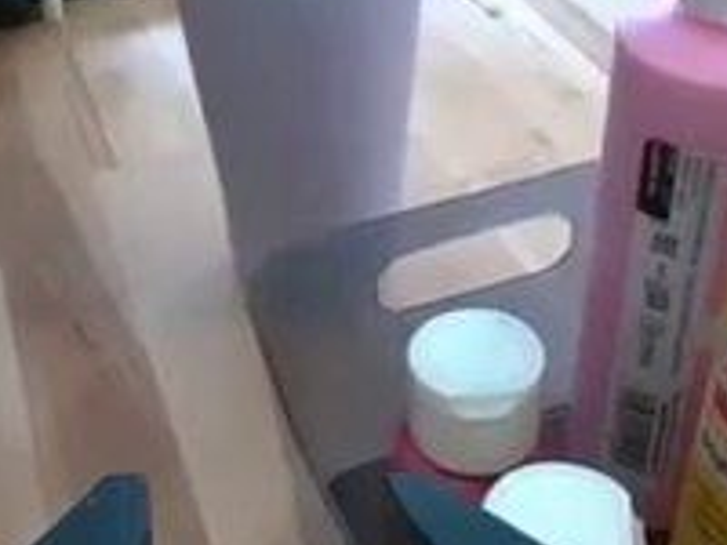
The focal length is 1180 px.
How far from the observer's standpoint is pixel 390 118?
0.383 m

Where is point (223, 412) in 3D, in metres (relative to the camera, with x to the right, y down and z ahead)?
(-0.045, 0.044, 0.371)

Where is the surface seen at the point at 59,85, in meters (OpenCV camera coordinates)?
(-0.143, -0.088, 0.541)

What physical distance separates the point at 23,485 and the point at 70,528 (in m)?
0.276

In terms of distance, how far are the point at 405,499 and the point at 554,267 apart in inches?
9.71

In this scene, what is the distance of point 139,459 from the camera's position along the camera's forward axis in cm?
35.5

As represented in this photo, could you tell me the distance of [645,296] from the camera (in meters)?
0.283

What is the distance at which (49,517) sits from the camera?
1.105ft

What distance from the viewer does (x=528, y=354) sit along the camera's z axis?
0.778 ft

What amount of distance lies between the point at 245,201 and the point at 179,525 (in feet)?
0.370

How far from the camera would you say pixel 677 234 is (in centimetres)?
26.9

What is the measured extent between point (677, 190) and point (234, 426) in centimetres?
16.1

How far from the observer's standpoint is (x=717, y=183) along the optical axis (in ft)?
0.844

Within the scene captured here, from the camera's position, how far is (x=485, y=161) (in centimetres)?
47.8

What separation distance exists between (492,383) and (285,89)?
6.09 inches

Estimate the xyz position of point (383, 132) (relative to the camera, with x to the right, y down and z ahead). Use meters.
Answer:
(0.005, -0.044, 0.384)

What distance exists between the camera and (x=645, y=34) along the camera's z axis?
26.0 centimetres

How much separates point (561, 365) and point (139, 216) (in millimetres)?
183
